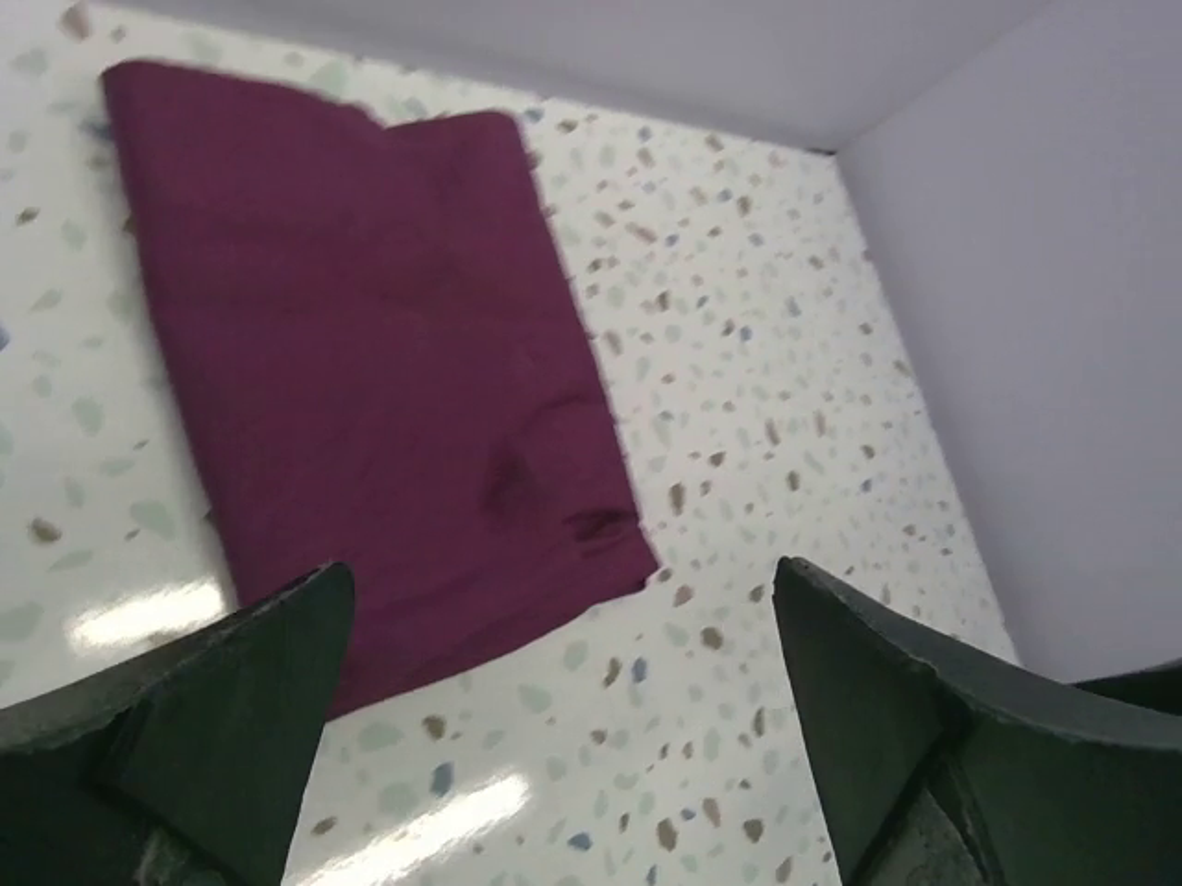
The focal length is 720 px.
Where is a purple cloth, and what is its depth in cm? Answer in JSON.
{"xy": [396, 414], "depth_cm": 39.1}
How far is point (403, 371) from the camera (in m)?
0.403
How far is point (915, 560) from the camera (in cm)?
66.8
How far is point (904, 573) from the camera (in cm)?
65.1
